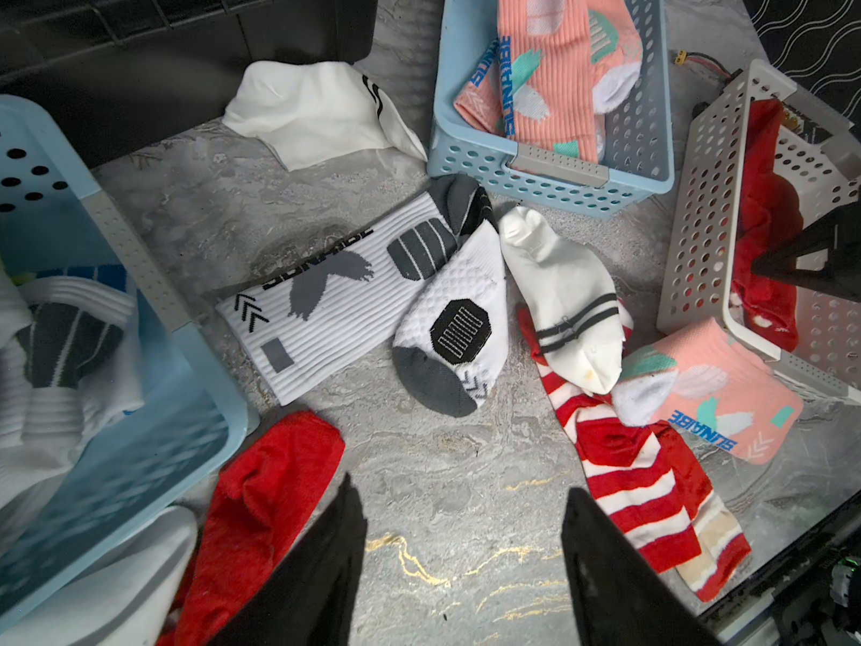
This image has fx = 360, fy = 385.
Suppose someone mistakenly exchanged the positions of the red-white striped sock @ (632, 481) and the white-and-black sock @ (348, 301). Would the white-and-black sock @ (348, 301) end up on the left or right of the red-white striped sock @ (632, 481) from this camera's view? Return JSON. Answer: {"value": "right"}
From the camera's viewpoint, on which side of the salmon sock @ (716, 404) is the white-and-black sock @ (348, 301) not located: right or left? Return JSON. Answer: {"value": "right"}
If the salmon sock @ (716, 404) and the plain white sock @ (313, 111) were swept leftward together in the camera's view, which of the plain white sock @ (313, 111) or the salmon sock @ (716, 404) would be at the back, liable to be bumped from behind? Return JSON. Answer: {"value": "the salmon sock"}
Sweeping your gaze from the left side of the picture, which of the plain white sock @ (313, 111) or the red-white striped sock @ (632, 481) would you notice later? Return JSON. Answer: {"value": "the red-white striped sock"}
